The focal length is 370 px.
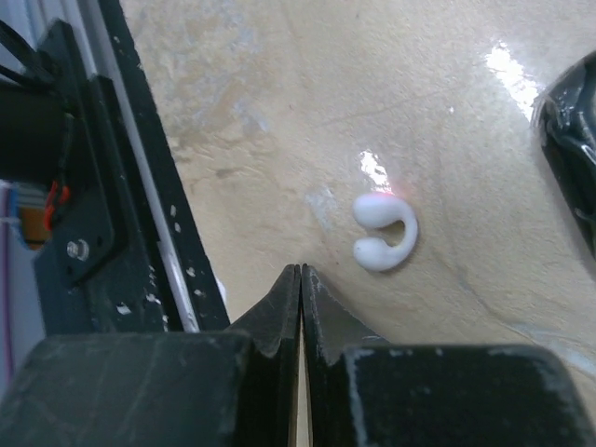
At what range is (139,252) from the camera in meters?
0.21

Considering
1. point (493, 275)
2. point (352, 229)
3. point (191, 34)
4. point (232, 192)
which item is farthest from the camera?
point (191, 34)

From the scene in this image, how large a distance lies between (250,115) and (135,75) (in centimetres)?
12.3

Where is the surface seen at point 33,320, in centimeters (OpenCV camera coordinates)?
(-21.3, 7.1, 28.2)

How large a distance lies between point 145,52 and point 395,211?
0.645 ft

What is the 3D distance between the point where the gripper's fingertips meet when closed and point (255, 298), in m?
0.03

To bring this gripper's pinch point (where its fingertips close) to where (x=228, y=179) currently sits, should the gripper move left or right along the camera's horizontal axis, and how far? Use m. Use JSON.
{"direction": "left", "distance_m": 0.037}

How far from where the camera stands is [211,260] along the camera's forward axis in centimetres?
18.4

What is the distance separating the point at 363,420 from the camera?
0.096ft

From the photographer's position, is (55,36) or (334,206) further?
(55,36)

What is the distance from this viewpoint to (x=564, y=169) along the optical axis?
0.309 ft

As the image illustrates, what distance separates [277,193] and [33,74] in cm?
22.6

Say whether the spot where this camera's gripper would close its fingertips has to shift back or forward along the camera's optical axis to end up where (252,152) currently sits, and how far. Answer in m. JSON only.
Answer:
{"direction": "forward", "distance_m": 0.025}

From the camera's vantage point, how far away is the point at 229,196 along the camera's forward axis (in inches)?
7.12

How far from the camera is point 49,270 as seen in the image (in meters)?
0.27

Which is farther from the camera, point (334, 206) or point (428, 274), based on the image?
point (334, 206)

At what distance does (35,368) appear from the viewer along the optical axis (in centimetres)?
3.2

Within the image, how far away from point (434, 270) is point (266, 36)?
0.13 metres

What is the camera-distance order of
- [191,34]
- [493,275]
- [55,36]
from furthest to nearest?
[55,36] > [191,34] > [493,275]

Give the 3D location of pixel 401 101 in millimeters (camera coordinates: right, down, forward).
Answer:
(36, -48, 135)

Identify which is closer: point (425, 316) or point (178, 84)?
point (425, 316)

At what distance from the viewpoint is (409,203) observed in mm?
132

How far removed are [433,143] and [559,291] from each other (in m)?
0.06

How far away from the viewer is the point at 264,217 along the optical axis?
0.552 feet

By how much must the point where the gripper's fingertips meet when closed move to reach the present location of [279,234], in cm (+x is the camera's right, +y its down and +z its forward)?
(-1.0, -1.6, 1.3)

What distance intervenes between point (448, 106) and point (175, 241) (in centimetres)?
17.0

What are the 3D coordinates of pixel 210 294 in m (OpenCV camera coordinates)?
(-0.053, 0.037, 0.205)
